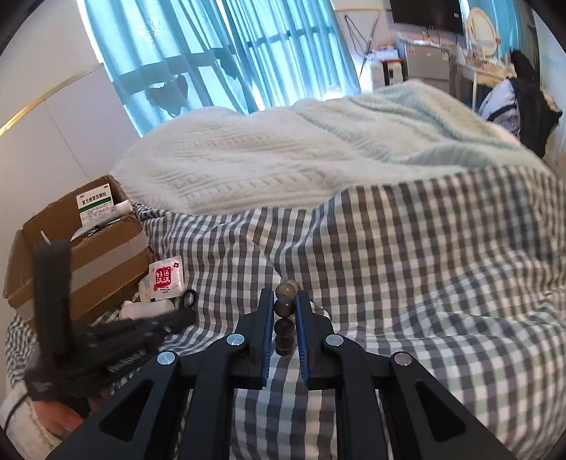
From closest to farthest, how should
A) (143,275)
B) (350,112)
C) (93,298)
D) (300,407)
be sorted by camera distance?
(300,407) < (93,298) < (143,275) < (350,112)

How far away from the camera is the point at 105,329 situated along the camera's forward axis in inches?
5.76

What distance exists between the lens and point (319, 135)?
47.0 cm

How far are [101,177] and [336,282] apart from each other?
50.2 centimetres

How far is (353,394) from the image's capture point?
0.161ft

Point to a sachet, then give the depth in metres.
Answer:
[166, 281], 0.295 metres

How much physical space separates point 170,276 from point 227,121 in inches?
19.40

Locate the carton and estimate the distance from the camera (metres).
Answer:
(95, 208), 0.303 metres

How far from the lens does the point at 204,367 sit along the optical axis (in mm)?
60

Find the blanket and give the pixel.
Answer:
(302, 157)

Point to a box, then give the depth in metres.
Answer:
(101, 256), 0.243 metres

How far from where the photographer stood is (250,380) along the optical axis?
63mm

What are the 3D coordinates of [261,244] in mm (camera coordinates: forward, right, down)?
(284, -27, 19)

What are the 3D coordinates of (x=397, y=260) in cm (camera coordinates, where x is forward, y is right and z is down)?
(22.0, 12.4, 3.2)

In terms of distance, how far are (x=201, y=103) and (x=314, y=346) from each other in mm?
1601

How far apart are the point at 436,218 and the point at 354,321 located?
142mm

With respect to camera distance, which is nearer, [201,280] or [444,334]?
[444,334]

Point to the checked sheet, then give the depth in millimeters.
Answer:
(411, 270), 210 millimeters

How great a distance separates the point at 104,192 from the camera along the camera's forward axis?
318mm

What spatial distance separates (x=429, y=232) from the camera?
20.7cm

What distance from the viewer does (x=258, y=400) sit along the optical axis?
13.3 cm

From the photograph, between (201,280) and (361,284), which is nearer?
(361,284)
